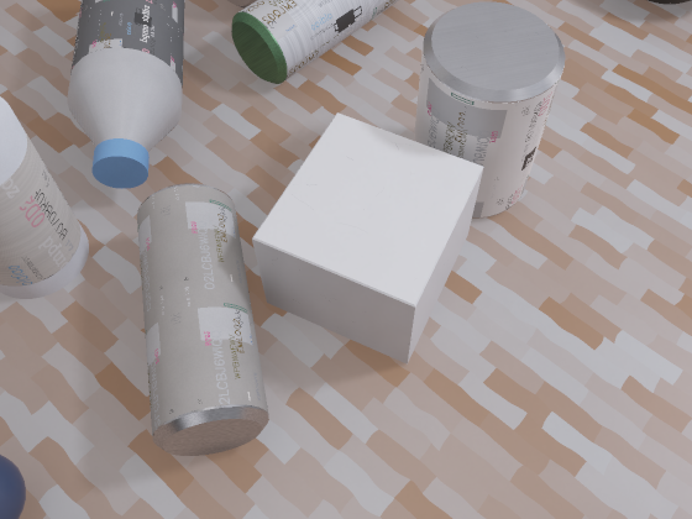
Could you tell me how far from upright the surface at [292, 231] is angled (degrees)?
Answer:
90 degrees
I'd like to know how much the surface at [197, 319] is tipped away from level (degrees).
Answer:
5 degrees
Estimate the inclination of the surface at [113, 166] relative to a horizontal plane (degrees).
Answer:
90 degrees
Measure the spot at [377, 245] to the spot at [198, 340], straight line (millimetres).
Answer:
94 mm
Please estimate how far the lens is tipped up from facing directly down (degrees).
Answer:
31 degrees
